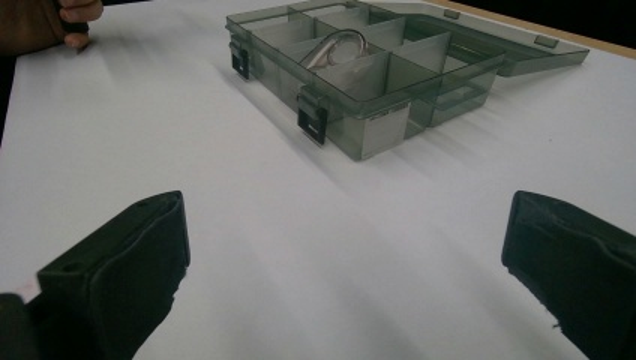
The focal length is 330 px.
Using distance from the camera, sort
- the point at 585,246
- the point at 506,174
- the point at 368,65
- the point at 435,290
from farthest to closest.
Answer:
the point at 368,65
the point at 506,174
the point at 435,290
the point at 585,246

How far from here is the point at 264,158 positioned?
20.5 centimetres

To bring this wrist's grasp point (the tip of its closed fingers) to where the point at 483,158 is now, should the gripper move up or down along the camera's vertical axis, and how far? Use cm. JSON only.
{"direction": "up", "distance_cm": 2.0}

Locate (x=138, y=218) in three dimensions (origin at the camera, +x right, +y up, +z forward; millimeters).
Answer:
(-39, -8, 71)

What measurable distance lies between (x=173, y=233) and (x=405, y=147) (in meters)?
0.166

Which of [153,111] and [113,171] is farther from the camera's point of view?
[153,111]

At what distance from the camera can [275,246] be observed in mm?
154

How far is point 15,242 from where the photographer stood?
0.525 ft

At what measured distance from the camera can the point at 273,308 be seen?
0.431 feet

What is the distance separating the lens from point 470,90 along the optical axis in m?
0.222

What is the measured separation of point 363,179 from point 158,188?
118mm

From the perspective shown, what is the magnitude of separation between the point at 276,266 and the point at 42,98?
0.270 m

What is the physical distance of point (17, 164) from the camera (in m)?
0.206

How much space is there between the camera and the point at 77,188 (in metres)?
0.189

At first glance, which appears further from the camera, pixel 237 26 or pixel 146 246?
pixel 237 26

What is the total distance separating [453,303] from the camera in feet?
0.428

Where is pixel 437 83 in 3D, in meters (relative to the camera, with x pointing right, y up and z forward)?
(0.072, 0.058, 0.196)

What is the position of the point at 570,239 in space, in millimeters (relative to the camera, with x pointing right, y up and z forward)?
(53, -12, 67)

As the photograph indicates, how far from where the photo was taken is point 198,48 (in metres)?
0.349

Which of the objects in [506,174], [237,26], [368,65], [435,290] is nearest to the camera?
[435,290]

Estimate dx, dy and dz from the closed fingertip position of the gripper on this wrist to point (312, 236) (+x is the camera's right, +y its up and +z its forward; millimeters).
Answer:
(-11, -21, 46)

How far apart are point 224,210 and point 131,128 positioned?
0.119m

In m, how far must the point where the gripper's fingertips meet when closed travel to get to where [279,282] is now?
0.053

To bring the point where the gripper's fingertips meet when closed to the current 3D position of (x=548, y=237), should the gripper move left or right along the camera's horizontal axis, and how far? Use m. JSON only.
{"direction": "right", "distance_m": 0.043}

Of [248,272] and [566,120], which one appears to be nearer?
[248,272]

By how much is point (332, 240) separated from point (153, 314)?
96 millimetres
